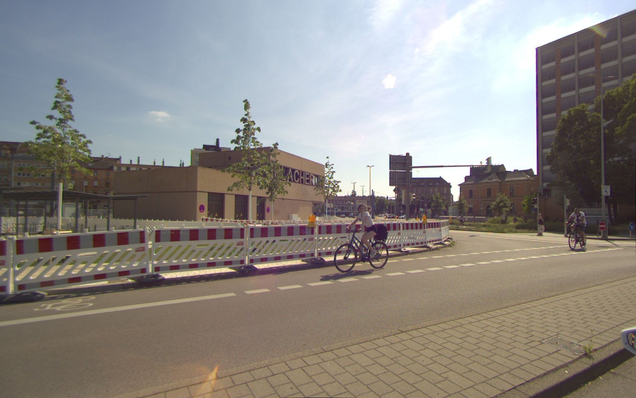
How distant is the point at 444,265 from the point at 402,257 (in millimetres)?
1937

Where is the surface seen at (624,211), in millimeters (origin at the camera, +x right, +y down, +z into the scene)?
(47234, 1455, 50639)

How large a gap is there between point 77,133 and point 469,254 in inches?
550

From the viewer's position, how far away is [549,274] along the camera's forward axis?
24.2ft

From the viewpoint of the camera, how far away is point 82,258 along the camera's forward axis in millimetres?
11131

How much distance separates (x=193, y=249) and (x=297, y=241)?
5.25m

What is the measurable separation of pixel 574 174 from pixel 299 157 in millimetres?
37820

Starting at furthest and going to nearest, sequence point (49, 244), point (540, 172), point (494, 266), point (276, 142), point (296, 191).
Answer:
1. point (540, 172)
2. point (296, 191)
3. point (276, 142)
4. point (494, 266)
5. point (49, 244)

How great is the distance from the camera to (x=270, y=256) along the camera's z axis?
8619 mm

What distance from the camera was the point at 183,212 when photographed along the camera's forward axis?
23146 millimetres

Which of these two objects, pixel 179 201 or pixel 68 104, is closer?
pixel 68 104

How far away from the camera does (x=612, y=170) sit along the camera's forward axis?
125 ft

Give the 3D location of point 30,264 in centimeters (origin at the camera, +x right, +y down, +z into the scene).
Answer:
(-852, 178, 958)

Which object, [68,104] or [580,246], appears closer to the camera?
[68,104]

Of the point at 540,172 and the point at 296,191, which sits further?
the point at 540,172

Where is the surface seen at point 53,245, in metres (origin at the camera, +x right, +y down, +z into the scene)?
(-4.91, 0.78, 5.99)

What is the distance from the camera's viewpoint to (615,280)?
20.3ft

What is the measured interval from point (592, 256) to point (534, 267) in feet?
13.1

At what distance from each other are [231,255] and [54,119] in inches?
294

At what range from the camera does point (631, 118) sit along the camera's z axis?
123 ft

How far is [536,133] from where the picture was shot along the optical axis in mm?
73217

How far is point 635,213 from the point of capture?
49.6m

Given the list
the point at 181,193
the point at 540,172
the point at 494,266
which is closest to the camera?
the point at 494,266
